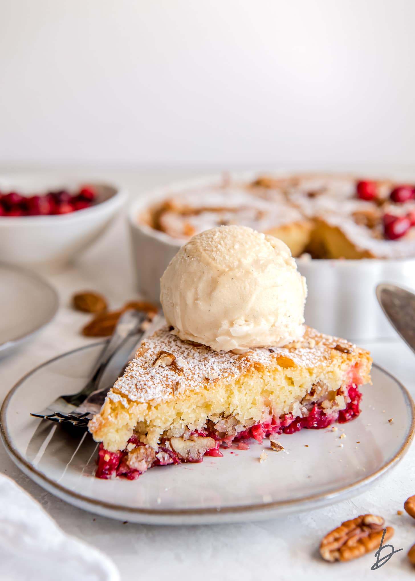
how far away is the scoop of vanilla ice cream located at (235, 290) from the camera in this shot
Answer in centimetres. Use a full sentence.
From the viewpoint of this photo, the scoop of vanilla ice cream located at (235, 290) is 32.3 cm away.
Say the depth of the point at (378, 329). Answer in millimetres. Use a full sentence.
In this image, the depth of the point at (378, 329) is roughly 428 mm.
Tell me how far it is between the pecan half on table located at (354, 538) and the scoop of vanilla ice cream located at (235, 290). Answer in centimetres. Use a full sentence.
The scoop of vanilla ice cream located at (235, 290) lies at a distance from the pecan half on table located at (354, 538) of about 10.2 cm.
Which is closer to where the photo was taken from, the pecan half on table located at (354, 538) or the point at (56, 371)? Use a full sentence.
For the pecan half on table located at (354, 538) versus the point at (56, 371), closer to the camera is the pecan half on table located at (354, 538).
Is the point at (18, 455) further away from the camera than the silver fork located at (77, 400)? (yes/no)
no
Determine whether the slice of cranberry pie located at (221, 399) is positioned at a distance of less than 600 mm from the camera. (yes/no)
yes
